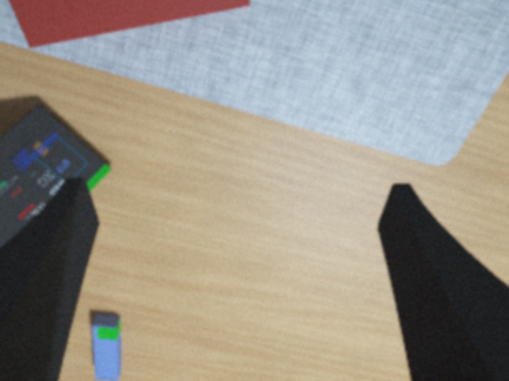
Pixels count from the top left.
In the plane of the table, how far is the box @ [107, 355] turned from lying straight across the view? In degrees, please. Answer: 82°
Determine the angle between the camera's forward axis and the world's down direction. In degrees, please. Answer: 34°
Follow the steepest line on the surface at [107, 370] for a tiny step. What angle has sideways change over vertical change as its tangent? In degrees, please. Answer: 90°
